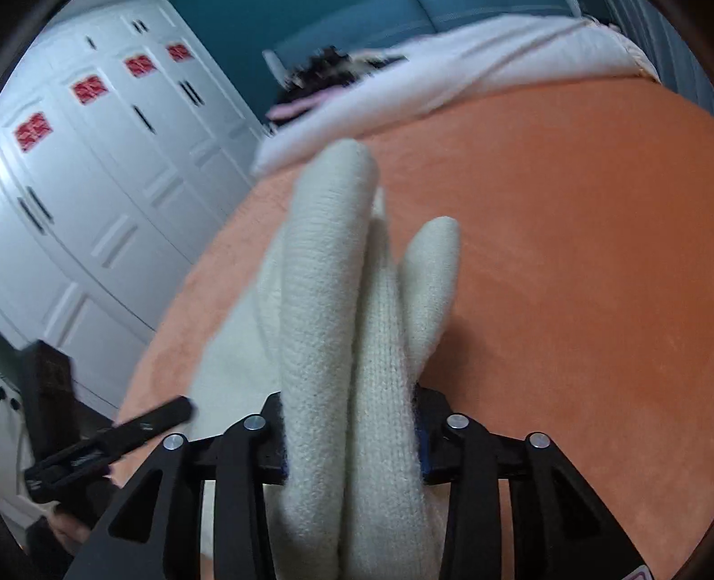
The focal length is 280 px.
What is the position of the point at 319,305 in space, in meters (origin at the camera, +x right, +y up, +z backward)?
(-0.011, -0.005, -0.084)

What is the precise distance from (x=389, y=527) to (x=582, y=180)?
392mm

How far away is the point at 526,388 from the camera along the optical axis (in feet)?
0.516

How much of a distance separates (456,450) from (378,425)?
24mm

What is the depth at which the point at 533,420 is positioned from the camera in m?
0.140

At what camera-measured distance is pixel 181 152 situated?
4.016 feet

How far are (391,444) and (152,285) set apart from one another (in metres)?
1.377

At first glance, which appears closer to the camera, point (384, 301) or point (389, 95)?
point (384, 301)

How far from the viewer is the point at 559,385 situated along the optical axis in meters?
0.144

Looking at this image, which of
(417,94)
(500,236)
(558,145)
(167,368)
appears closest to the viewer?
(500,236)

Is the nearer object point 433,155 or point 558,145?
point 558,145

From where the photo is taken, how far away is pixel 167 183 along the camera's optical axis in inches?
45.22

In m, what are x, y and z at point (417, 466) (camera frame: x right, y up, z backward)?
(0.017, -0.049, -0.065)

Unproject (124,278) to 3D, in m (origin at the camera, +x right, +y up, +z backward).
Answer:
(-1.027, 0.064, -0.915)

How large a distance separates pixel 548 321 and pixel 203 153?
181.8 cm

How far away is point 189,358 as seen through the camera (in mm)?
394

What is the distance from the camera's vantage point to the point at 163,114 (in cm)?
107.2

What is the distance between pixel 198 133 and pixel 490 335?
1.855 meters

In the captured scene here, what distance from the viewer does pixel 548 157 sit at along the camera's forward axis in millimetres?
306

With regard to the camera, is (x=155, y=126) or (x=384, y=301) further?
(x=155, y=126)

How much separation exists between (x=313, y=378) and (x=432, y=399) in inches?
1.66

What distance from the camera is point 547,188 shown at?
26.8cm

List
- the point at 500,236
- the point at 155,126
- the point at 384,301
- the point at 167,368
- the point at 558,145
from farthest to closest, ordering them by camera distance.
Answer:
the point at 155,126
the point at 167,368
the point at 558,145
the point at 500,236
the point at 384,301
